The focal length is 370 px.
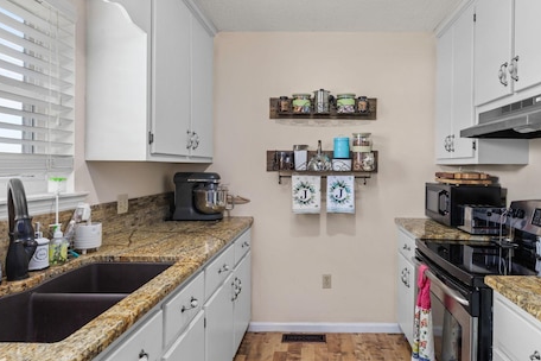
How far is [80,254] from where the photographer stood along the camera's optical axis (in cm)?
170

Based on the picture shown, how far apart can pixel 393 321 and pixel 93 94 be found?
2.60 metres

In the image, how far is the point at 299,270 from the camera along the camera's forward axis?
2.97 meters

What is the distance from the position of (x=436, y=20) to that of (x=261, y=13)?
4.20 ft

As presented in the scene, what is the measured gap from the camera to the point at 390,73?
2.84 m

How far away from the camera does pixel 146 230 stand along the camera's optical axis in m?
2.27

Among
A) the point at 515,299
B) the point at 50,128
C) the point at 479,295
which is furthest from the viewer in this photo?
the point at 50,128

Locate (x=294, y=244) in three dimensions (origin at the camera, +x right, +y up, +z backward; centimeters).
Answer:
(21, -51, -297)

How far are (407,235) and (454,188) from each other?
0.47 m

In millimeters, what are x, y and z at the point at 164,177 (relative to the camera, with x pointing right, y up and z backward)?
(-783, 27, -2870)

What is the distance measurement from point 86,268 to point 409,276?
6.35 feet

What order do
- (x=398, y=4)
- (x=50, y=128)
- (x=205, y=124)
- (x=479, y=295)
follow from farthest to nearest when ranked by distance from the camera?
(x=205, y=124)
(x=398, y=4)
(x=50, y=128)
(x=479, y=295)

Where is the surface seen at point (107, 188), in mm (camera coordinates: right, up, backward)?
(-885, -39, -2137)

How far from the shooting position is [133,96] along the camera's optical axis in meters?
1.88

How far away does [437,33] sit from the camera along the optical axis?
2.71 meters

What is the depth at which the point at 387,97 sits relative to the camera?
285 centimetres

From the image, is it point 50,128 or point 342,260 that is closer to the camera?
point 50,128

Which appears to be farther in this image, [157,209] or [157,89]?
[157,209]

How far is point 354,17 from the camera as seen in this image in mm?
2557

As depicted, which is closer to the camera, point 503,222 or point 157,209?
point 503,222

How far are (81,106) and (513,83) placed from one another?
6.96 ft

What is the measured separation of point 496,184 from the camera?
2.33m

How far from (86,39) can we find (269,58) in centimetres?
139
